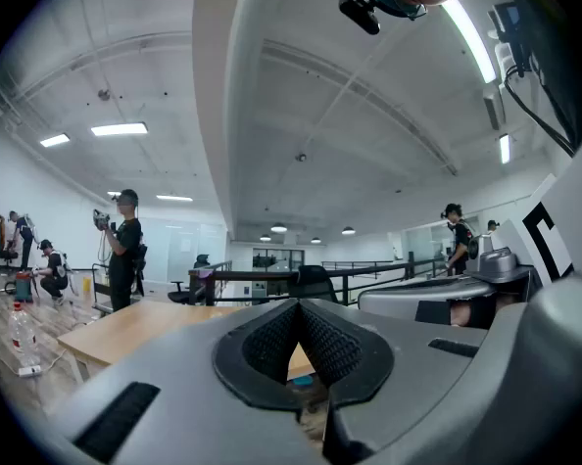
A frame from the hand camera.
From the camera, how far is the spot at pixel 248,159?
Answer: roughly 10.3 feet
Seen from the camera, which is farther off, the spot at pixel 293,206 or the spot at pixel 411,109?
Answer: the spot at pixel 293,206
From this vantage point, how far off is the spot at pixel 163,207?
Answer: roughly 15.0 feet
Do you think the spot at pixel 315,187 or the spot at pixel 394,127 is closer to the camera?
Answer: the spot at pixel 394,127
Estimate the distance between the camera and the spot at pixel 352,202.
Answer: roughly 15.6 feet
